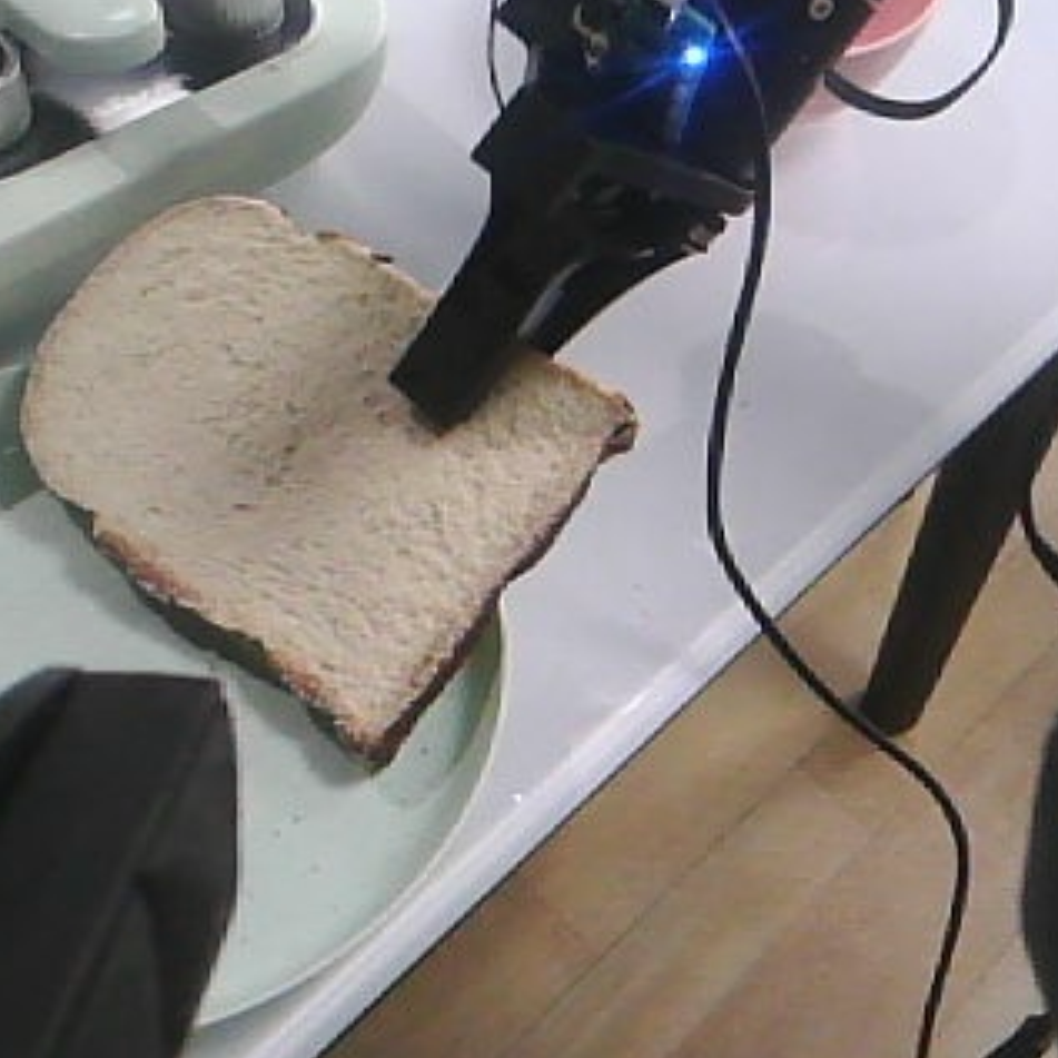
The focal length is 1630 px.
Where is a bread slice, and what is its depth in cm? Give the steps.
Pixel: (211, 412)
Edge pixels: (171, 603), (416, 286)
Size in pixels = √((416 - 171)² + (603 - 286)²) = 401 px
Real size ≈ 9.9 cm
Depth = focal length · real size / size in pixels = 1630 · 9.9 / 401 = 40.2 cm
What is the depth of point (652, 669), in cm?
43.5
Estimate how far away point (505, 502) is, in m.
0.40
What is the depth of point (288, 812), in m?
0.39
